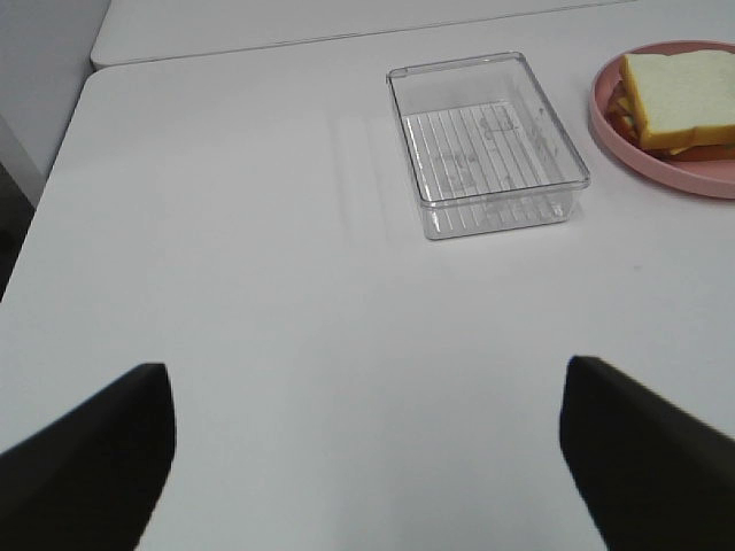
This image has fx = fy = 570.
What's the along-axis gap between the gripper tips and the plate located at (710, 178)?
around 34.3 cm
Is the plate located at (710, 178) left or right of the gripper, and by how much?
right: 28.1 cm
